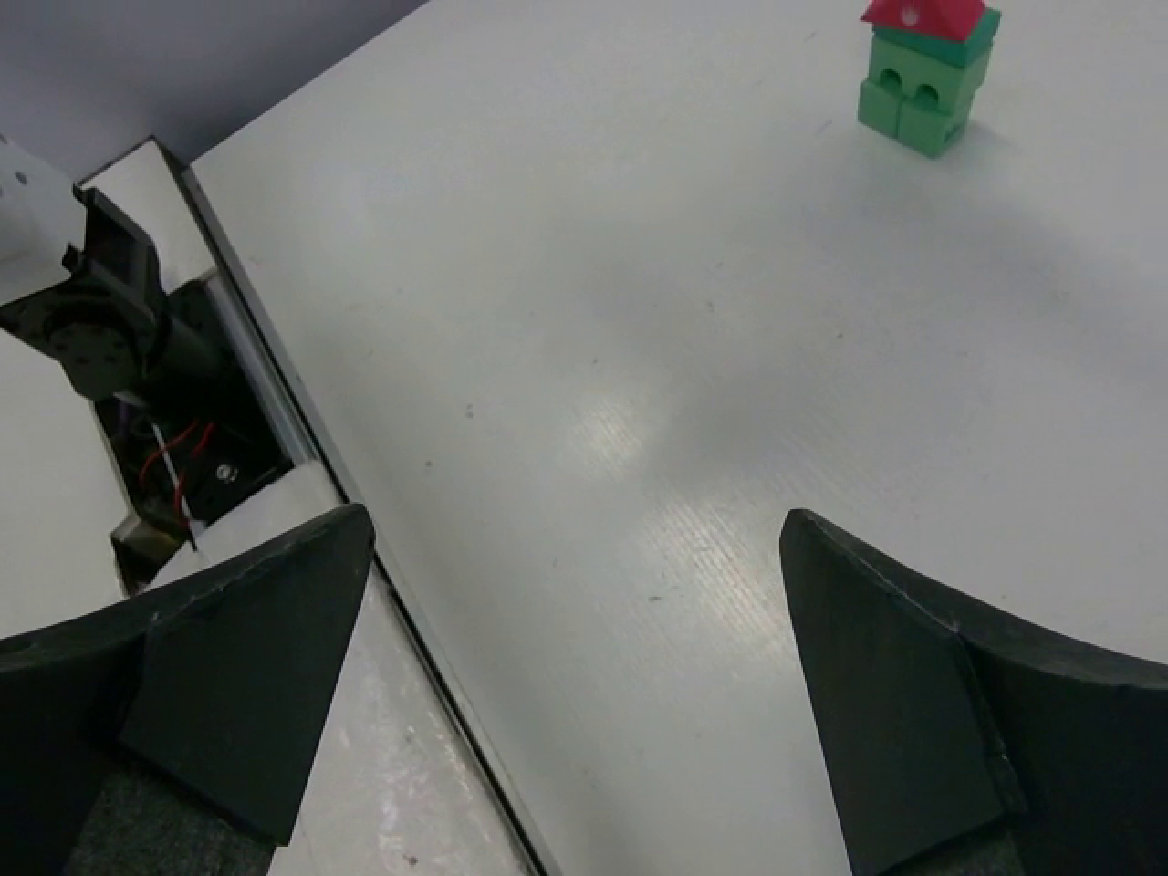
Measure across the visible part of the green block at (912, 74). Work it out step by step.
True size ≈ 6.3 cm
Edge pixels: (869, 69), (981, 84)
Apparent size = √((981 − 869)² + (84 − 69)²) = 113 px
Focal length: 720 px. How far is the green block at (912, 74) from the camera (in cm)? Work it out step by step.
Distance = focal length × true size / apparent size = 720 × 6.3 / 113 = 40.1 cm
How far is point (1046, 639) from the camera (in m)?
0.08
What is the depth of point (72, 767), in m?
0.07
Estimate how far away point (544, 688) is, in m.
0.36
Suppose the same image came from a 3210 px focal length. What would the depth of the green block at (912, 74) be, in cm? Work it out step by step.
Distance = focal length × true size / apparent size = 3210 × 6.3 / 113 = 179.0 cm
